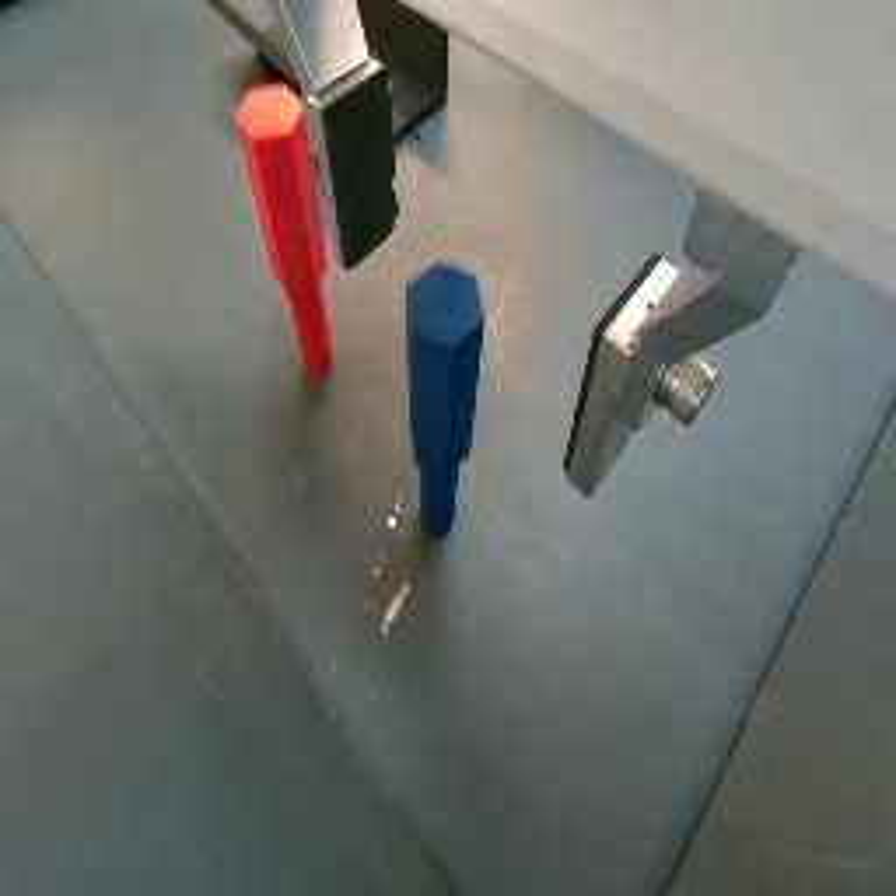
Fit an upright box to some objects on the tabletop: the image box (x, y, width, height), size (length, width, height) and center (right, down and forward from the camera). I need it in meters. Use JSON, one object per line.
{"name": "blue hexagonal peg", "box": [406, 262, 77, 274], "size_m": [0.020, 0.020, 0.101], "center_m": [-0.003, -0.003, 0.189]}

